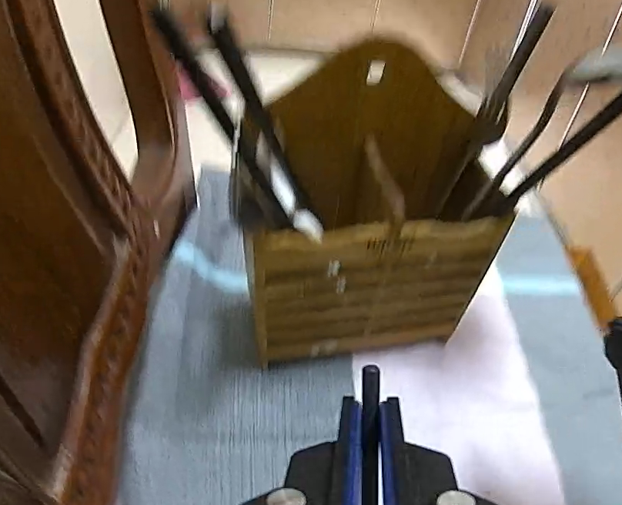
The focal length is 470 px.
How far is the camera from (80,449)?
0.18 metres

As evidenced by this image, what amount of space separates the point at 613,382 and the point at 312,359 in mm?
242

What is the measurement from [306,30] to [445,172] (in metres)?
1.59

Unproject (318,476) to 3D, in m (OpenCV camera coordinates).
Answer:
(0.001, 0.046, 0.090)

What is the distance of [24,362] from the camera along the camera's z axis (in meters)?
0.16

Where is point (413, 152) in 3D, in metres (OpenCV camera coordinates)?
(0.061, -0.062, 0.280)

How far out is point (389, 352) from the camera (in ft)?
1.10

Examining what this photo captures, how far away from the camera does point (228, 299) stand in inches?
14.18

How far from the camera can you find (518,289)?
1.223ft

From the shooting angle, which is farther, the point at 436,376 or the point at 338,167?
the point at 436,376

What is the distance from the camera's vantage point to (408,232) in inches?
9.38

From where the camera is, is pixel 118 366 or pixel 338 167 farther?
pixel 338 167

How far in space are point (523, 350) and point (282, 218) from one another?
22.6 cm

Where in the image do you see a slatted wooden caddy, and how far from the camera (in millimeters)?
(375, 285), 267 millimeters

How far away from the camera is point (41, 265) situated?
0.17m

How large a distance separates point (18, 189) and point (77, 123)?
53 mm

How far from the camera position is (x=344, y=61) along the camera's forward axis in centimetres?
23.1

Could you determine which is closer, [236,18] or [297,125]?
[297,125]
